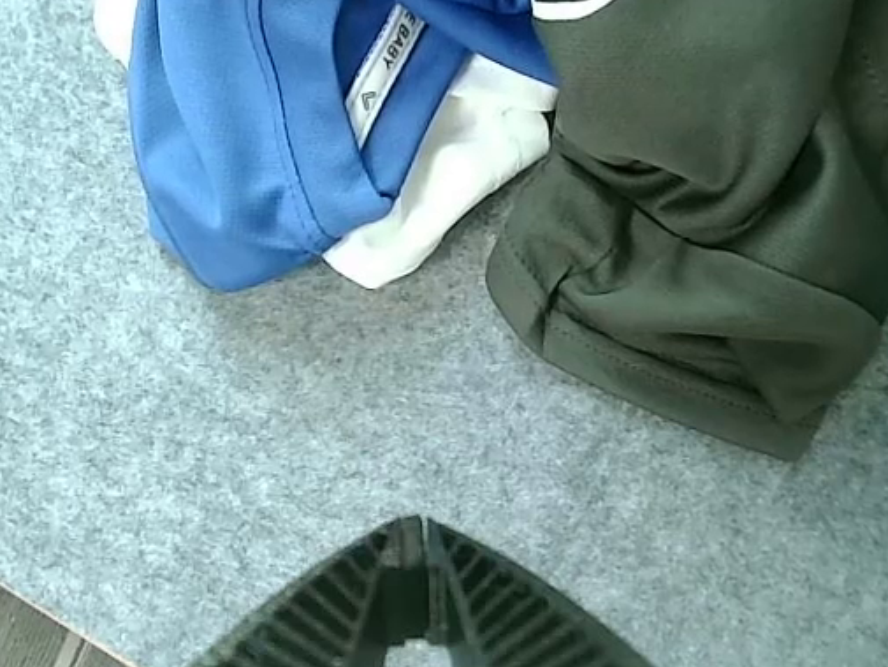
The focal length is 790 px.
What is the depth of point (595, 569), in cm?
25.2
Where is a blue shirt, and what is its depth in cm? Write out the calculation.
Pixel: (245, 118)
Opposite edges: (132, 134), (547, 134)
Apparent span = 547 - 132 = 415 px
Real span ~ 12.2 cm
Depth = focal length * real span / apparent span = 790 * 12.2 / 415 = 23.2 cm
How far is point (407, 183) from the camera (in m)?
0.233
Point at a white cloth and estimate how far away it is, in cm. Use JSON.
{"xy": [436, 173], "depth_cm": 23.4}
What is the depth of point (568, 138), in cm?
21.3
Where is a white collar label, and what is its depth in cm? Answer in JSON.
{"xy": [377, 69], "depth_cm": 21.7}
